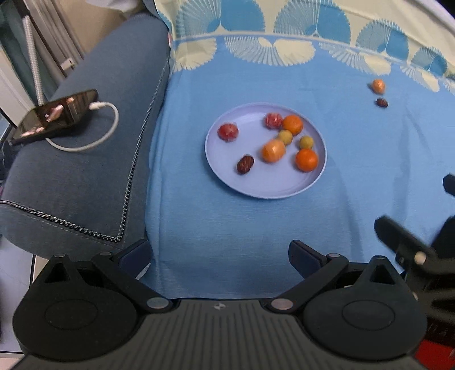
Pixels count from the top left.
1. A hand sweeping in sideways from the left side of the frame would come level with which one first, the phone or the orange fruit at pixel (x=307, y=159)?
the phone
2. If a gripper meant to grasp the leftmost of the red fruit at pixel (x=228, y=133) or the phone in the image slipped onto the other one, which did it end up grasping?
the red fruit
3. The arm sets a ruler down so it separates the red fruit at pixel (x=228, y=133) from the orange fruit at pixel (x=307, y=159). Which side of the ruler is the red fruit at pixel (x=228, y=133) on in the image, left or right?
left
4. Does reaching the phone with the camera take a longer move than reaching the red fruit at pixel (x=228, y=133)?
no
